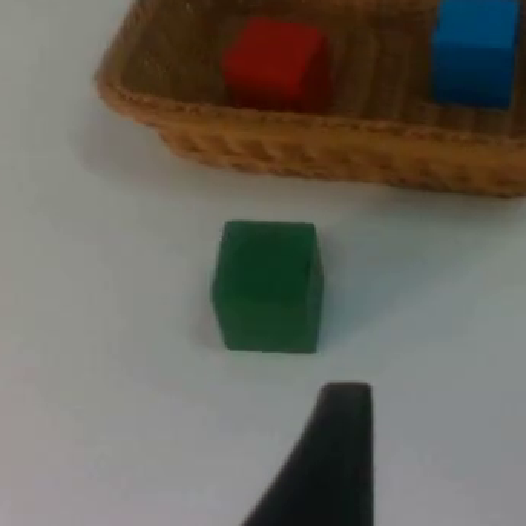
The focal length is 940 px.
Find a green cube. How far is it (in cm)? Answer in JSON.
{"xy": [267, 287], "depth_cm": 46.2}
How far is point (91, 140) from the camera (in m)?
0.611
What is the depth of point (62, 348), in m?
0.503
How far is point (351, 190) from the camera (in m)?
0.572
